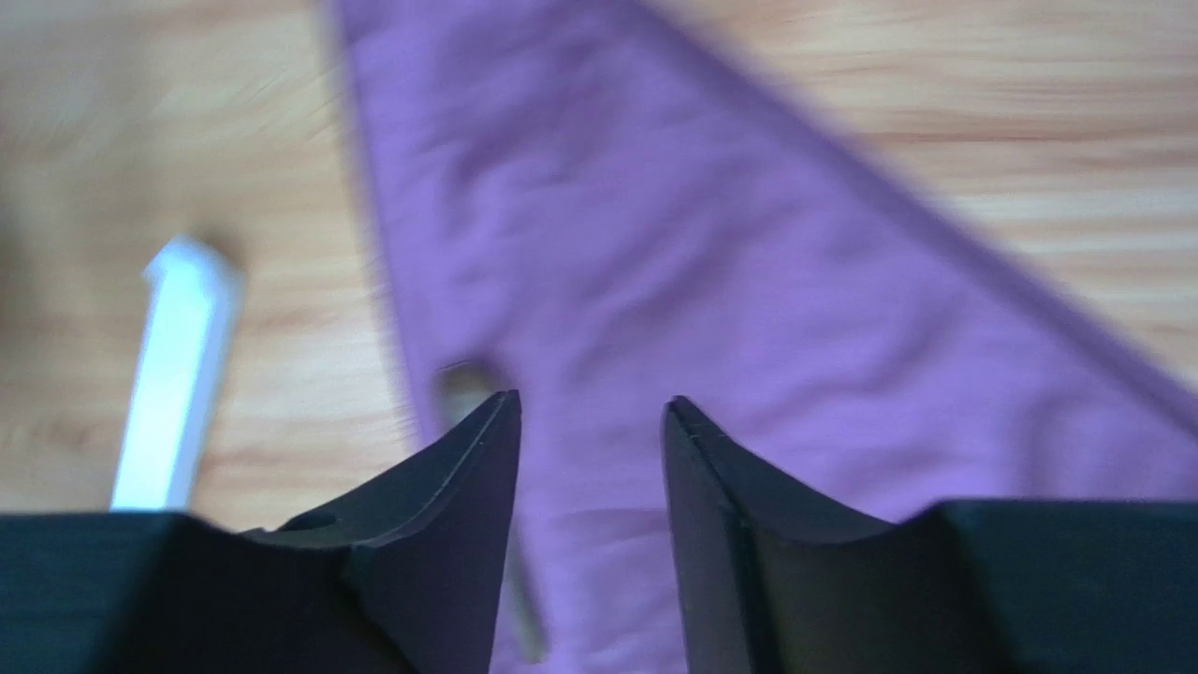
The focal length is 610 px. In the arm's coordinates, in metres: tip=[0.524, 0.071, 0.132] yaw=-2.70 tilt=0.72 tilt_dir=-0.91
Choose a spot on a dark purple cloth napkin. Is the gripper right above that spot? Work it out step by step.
Dark purple cloth napkin: pixel (650, 249)
Going straight down, the gripper lands at: (642, 326)
Offset right in the image ≈ 0.003 m
Offset up in the image ≈ 0.033 m
Image right, in the arm's axes = (cos(yaw), sin(yaw)) = (cos(-2.70), sin(-2.70)) = (-0.904, -0.427)
Image up, in the arm's axes = (-sin(yaw), cos(yaw)) = (0.427, -0.904)
Move = offset right × image right + offset up × image up = 0.003 × (-0.904, -0.427) + 0.033 × (0.427, -0.904) = (0.011, -0.031) m
Target = tip + move = (0.524, 0.071) + (0.011, -0.031) = (0.535, 0.040) m
Distance to move = √(0.011² + (-0.031)²) = 0.033 m
Lined up (within 0.02 m)? 0.033 ≥ 0.02, so no
